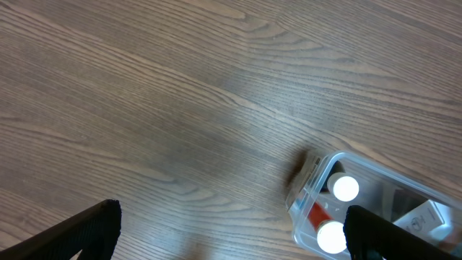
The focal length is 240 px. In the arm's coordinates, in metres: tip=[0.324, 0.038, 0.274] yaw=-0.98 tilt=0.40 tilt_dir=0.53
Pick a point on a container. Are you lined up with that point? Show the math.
Container: at (380, 192)
Going straight down, the gripper lands at: (227, 142)
Error right in the image ≈ 0.241 m
Error up in the image ≈ -0.076 m
Image right, in the arm's axes = (cos(yaw), sin(yaw)) = (cos(-0.98), sin(-0.98)) = (0.557, -0.830)
Image up, in the arm's axes = (-sin(yaw), cos(yaw)) = (0.830, 0.557)
Move = error right × image right + error up × image up = 0.241 × (0.557, -0.830) + (-0.076) × (0.830, 0.557) = (0.071, -0.242) m
New position = tip + move = (0.324, 0.038) + (0.071, -0.242) = (0.395, -0.204) m
Distance to move = √(0.071² + (-0.242)²) = 0.252 m
Lined up (within 0.02 m)? 0.252 ≥ 0.02, so no
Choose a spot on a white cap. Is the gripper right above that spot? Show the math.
White cap: at (342, 183)
Going straight down, the gripper lands at: (227, 142)
Error right in the image ≈ 0.130 m
Error up in the image ≈ -0.036 m
Image right, in the arm's axes = (cos(yaw), sin(yaw)) = (cos(-0.98), sin(-0.98)) = (0.557, -0.830)
Image up, in the arm's axes = (-sin(yaw), cos(yaw)) = (0.830, 0.557)
Move = error right × image right + error up × image up = 0.130 × (0.557, -0.830) + (-0.036) × (0.830, 0.557) = (0.043, -0.128) m
New position = tip + move = (0.324, 0.038) + (0.043, -0.128) = (0.367, -0.090) m
Distance to move = √(0.043² + (-0.128)²) = 0.135 m
Lined up (within 0.02 m)? 0.135 ≥ 0.02, so no
